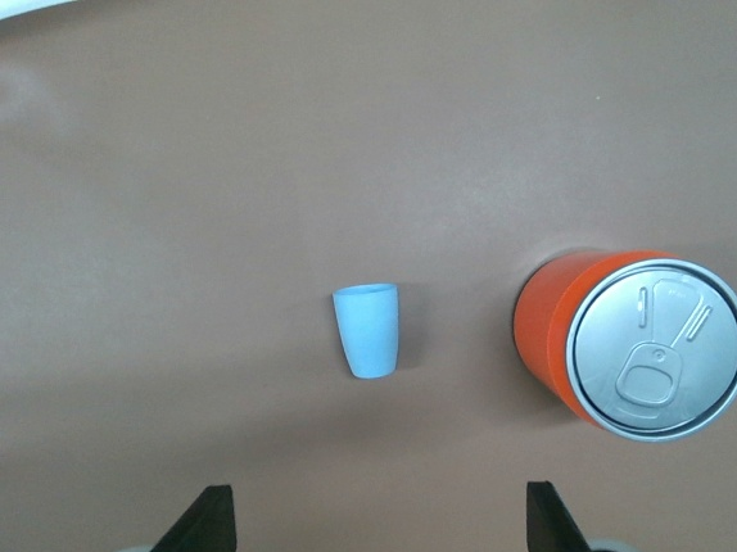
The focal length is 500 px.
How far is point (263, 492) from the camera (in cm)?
67.0
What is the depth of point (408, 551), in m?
0.68
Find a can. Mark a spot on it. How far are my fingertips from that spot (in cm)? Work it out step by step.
Where the fingertips would meet: pixel (381, 490), depth ~ 16.4 cm
Can: pixel (634, 334), depth ~ 44.0 cm
Ahead = object depth - fingertip depth = 44.0 - 16.4 = 27.6 cm
Right of the fingertips ~ 20.7 cm
Down from the fingertips ~ -3.8 cm
Straight-line distance = sqrt(ahead**2 + right**2 + down**2) = sqrt(27.6**2 + 20.7**2 + (-3.8)**2) = 34.7 cm
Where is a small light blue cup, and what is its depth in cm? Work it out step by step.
Pixel: (366, 308)
Opposite edges: (339, 332), (397, 330)
Apparent span = sqrt((397 - 339)**2 + (332 - 330)**2) = 58 px
Physical span ~ 7.0 cm
Depth = focal length * physical span / apparent span = 500 * 7.0 / 58 = 60.3 cm
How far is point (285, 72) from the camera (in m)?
0.60
